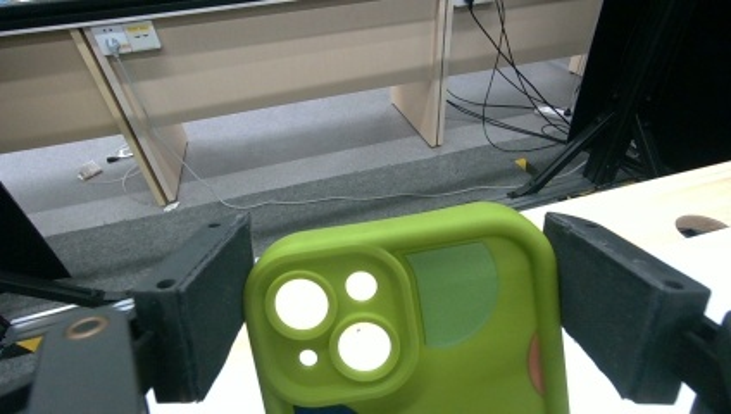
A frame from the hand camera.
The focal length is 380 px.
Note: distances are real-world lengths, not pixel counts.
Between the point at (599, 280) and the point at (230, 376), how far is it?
25.0 cm
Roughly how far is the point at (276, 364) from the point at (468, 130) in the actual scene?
187.1 cm
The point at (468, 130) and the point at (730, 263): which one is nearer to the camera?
The point at (730, 263)
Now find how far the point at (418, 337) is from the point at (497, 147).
174.9 cm
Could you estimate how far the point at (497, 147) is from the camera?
170.3 cm
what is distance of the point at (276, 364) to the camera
8.6 cm
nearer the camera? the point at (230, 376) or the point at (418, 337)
The point at (418, 337)
